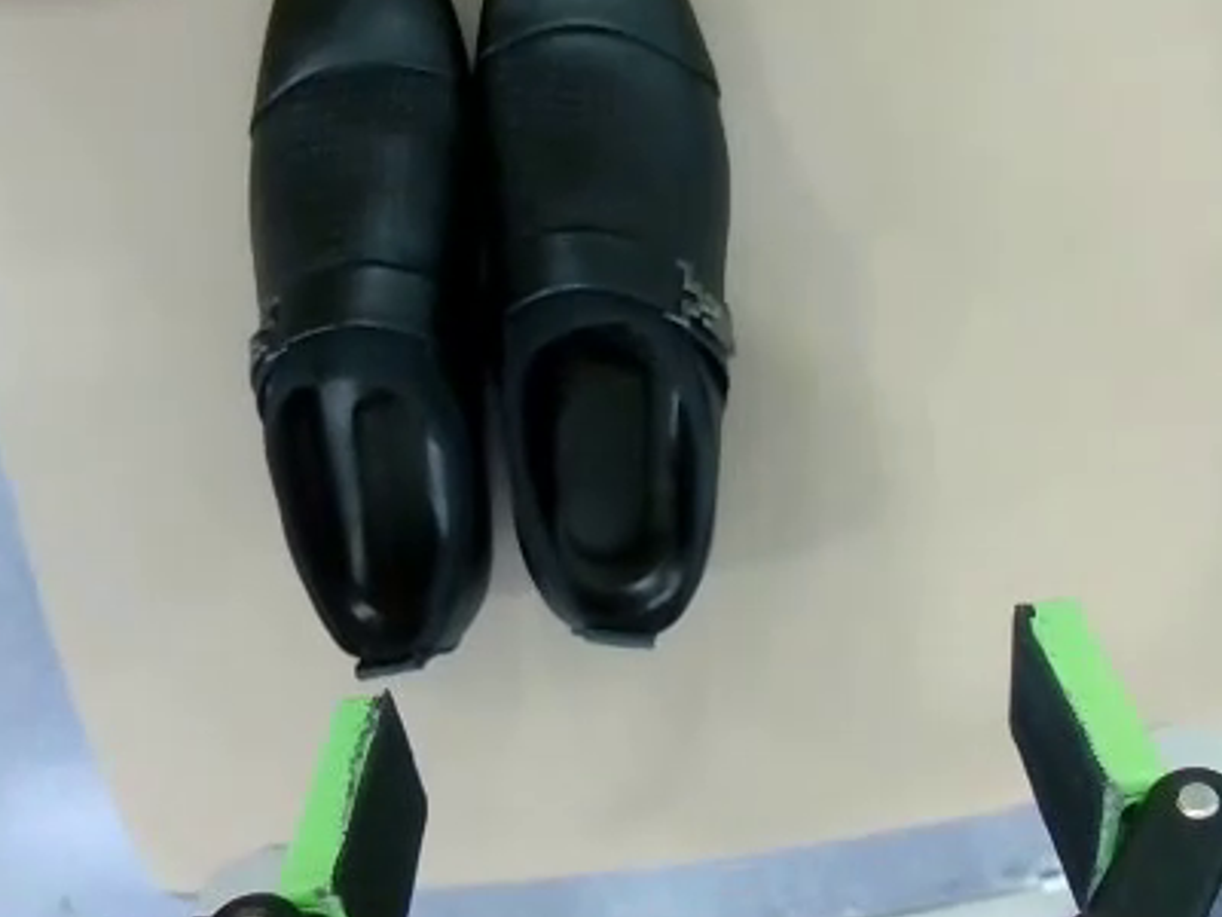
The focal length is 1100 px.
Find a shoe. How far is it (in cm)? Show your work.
Pixel: (597, 77)
Endpoints: (495, 261), (724, 245)
Apparent span = √((724 − 495)² + (261 − 245)²) = 230 px
Real span ≈ 8.1 cm
Depth = focal length × real span ÷ apparent span = 1100 × 8.1 ÷ 230 = 38.7 cm
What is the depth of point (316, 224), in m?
0.361
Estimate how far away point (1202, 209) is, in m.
0.391
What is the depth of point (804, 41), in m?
0.387
